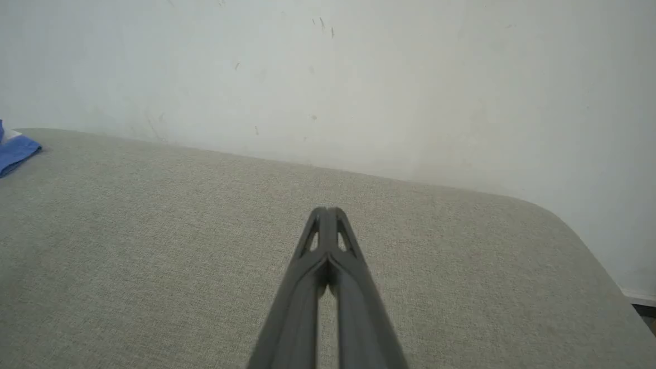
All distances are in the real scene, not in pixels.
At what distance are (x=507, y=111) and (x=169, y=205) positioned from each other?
1.761 ft

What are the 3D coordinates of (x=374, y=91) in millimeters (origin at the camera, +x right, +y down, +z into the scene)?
(82, -166, 488)

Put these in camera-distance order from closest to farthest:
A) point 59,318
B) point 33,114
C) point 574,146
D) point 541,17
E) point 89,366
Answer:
point 89,366
point 59,318
point 541,17
point 574,146
point 33,114

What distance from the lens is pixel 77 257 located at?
0.846 feet

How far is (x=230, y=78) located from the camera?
20.76 inches

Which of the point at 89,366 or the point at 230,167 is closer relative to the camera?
the point at 89,366

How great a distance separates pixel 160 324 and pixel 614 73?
669 mm

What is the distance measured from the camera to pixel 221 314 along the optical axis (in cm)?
22.8

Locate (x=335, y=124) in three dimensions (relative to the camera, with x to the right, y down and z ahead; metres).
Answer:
(0.015, -0.118, 0.537)

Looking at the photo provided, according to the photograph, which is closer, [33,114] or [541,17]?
[541,17]

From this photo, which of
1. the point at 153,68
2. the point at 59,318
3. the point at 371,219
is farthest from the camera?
the point at 153,68

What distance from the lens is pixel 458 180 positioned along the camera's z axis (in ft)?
1.821

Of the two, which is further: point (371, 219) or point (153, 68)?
point (153, 68)

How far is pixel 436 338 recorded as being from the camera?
22.8cm

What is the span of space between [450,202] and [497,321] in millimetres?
182

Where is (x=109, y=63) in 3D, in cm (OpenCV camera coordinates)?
(-45.8, -25.2, 55.8)

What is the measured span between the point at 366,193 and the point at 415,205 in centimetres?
6.9

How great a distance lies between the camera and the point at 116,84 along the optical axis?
0.583 m

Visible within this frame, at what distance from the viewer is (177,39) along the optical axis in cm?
50.1

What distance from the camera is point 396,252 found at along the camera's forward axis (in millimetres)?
299

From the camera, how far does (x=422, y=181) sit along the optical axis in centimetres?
57.1

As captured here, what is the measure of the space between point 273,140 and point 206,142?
0.537 feet

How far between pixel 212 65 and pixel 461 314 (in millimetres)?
554
